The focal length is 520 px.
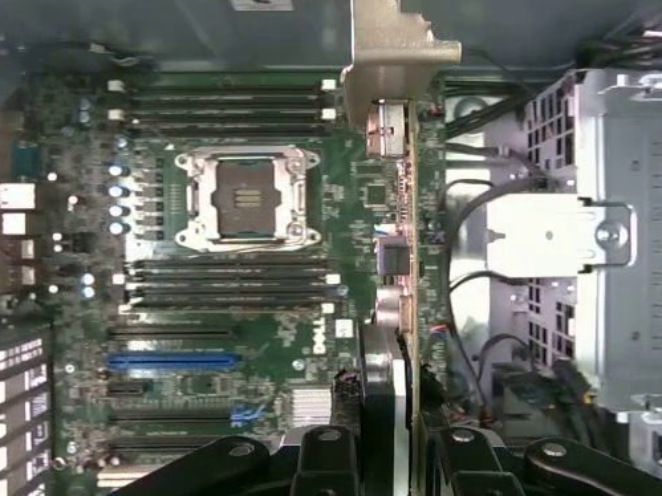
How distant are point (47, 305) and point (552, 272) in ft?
1.14

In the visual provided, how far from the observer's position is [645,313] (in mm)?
294

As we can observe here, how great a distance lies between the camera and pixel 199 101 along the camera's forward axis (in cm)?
37.9

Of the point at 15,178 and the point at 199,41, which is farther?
the point at 15,178

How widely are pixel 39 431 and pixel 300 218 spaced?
235 millimetres

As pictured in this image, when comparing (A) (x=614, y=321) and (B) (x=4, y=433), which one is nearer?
(A) (x=614, y=321)

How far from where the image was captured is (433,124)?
1.231 feet

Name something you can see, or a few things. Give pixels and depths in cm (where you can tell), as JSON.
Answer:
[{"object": "motherboard", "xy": [271, 326], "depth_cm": 38.3}, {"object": "metal drive cage", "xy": [632, 246], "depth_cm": 29.3}, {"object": "bare CPU socket", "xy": [243, 195], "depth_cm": 37.8}, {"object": "gpu", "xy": [402, 246]}]

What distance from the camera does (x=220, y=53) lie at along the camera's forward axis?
349 millimetres

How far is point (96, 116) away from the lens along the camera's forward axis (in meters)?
0.38

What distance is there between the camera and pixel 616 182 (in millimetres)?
292

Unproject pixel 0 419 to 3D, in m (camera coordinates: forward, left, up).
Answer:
(0.336, 0.204, -0.106)

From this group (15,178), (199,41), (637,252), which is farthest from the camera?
(15,178)

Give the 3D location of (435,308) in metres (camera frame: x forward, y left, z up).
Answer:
(0.379, -0.077, -0.044)

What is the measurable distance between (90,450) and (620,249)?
385 mm

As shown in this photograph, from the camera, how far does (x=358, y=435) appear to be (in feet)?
0.38

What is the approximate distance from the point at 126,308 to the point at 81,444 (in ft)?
0.37

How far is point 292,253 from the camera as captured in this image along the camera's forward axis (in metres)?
0.38
